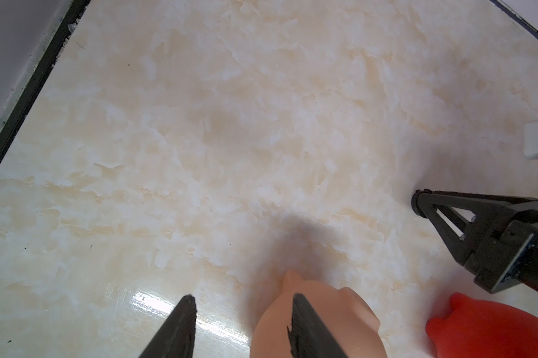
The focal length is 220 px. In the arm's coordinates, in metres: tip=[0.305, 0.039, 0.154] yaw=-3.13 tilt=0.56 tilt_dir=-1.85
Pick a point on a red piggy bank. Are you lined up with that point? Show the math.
Red piggy bank: at (491, 341)
Going straight down, the gripper lands at: (217, 244)
Offset right in the picture: about 0.275 m
Offset up in the picture: about -0.092 m
Picture right, in the arm's axes = (cos(yaw), sin(yaw)) = (cos(-3.13), sin(-3.13)) = (-1.000, -0.012)
Picture up, in the arm's axes = (-sin(yaw), cos(yaw)) = (0.012, -1.000)
Move = offset right * picture right + offset up * picture up = 0.275 * (-1.000, -0.012) + (-0.092) * (0.012, -1.000) = (-0.276, 0.089) m
New position = tip + move = (0.305, 0.039) + (-0.276, 0.089) = (0.029, 0.128) m
Length of the move = sqrt((-0.276)^2 + 0.089^2) = 0.290 m
Lined up (within 0.02 m)? 0.290 >= 0.02, so no
